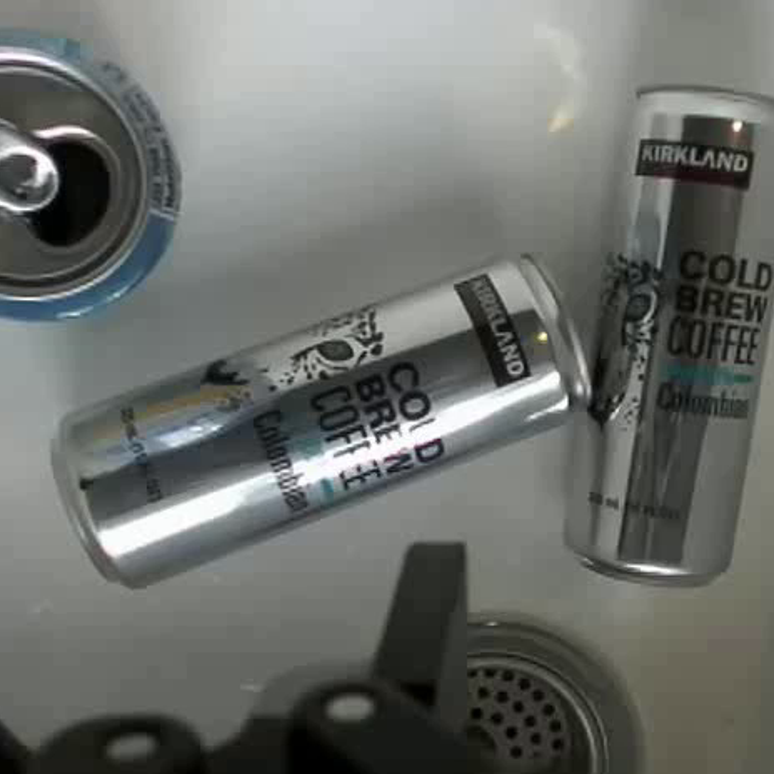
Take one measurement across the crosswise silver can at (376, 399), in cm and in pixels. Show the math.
Actual span ≈ 15.8 cm
Edge pixels: (69, 515), (570, 327)
Span in pixels = √((570 − 69)² + (515 − 327)²) = 535 px
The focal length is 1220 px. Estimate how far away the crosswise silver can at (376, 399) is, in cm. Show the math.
Depth = focal length × actual span / span in pixels = 1220 × 15.8 / 535 = 36.0 cm
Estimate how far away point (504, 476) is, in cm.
41.9
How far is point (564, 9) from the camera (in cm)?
40.7
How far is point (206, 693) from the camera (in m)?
0.410
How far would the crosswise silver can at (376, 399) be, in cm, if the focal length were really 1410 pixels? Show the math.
Depth = focal length × actual span / span in pixels = 1410 × 15.8 / 535 = 41.6 cm
